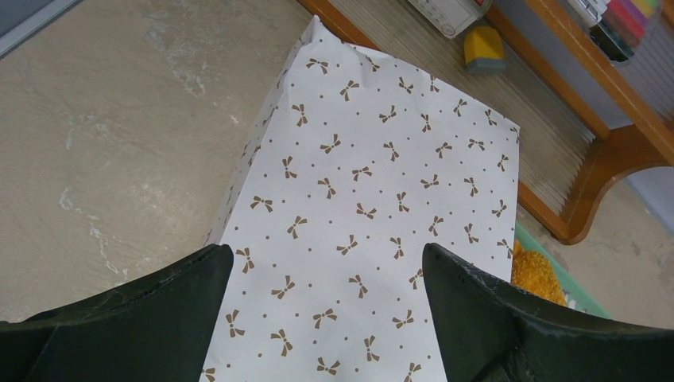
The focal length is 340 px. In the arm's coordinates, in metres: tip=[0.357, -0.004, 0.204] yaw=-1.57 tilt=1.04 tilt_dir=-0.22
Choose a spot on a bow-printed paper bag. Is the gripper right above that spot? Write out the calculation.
Bow-printed paper bag: pixel (375, 174)
Going straight down, the gripper lands at: (277, 249)
Gap right in the image ≈ 0.082 m
Gap up in the image ≈ 0.063 m
Image right, in the arm's axes = (cos(yaw), sin(yaw)) = (cos(-1.57), sin(-1.57)) = (0.001, -1.000)
Image up, in the arm's axes = (-sin(yaw), cos(yaw)) = (1.000, 0.001)
Move = gap right * image right + gap up * image up = 0.082 * (0.001, -1.000) + 0.063 * (1.000, 0.001) = (0.063, -0.082) m
Target = tip + move = (0.357, -0.004) + (0.063, -0.082) = (0.420, -0.086) m
Distance to move = sqrt(0.063^2 + (-0.082)^2) = 0.103 m
Lined up (within 0.02 m)? 0.103 >= 0.02, so no
